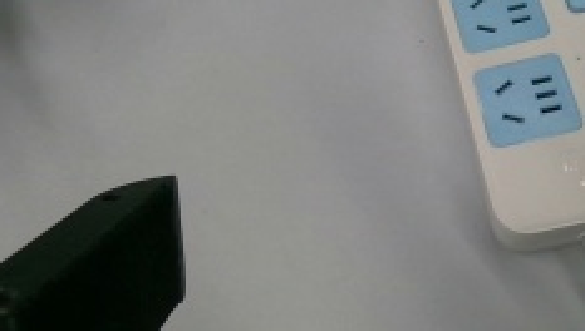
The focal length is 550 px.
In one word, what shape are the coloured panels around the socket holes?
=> Square
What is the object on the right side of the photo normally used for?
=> Plugging in electrical devices
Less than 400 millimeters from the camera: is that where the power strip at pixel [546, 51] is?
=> Yes.
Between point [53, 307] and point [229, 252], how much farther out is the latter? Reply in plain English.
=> Roughly 176 millimeters farther from the camera.
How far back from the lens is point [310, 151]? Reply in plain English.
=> Approximately 248 millimeters.
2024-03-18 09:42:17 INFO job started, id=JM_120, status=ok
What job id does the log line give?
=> JM_120
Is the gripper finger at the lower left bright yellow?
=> No, it's black.
